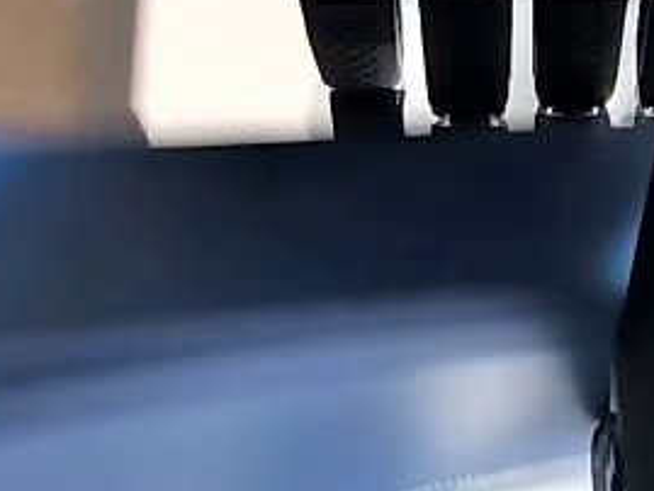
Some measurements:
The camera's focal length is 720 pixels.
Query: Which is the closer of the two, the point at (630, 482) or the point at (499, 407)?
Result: Going with the point at (630, 482).
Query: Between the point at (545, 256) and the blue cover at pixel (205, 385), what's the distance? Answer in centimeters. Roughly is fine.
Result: My estimate is 4 centimetres.
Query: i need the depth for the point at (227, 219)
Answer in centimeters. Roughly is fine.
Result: Approximately 10 centimetres.
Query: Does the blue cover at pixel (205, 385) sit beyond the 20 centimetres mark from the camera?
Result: nope
